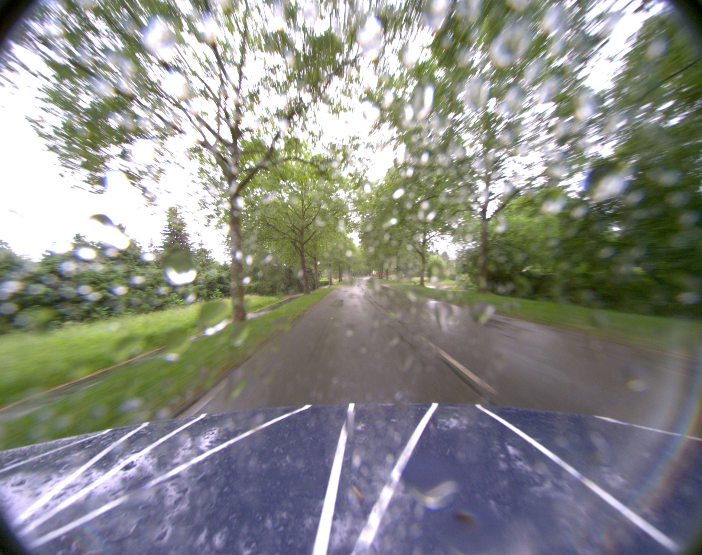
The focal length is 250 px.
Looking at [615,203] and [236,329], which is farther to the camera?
[615,203]

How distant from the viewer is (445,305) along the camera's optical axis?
557 inches

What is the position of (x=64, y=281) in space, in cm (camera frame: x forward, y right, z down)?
(1768, -2063, 7)

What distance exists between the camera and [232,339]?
6.27 meters

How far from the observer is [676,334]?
16.4 feet

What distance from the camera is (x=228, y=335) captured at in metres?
7.76

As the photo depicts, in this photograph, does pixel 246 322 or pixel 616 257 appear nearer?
pixel 246 322

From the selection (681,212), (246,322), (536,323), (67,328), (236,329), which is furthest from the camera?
(67,328)

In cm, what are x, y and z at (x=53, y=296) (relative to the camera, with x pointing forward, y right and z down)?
(1682, -2038, 114)

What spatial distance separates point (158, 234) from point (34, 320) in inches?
1038

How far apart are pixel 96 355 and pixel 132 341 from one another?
2495 millimetres

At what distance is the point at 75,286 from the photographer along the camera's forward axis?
18.2 meters

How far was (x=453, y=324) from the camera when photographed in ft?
26.0

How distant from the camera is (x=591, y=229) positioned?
578 inches

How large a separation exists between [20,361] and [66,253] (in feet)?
55.2

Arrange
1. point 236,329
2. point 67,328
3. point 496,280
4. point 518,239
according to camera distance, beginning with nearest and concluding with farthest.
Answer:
point 236,329 < point 67,328 < point 518,239 < point 496,280

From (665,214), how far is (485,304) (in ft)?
40.9

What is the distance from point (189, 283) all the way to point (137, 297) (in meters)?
7.20

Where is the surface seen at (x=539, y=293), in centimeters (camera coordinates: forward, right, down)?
(2015, 1529, 111)

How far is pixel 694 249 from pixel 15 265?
1384 inches

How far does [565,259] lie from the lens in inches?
623

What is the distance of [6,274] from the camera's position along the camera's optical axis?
47.8 feet

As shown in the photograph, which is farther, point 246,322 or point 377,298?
point 377,298
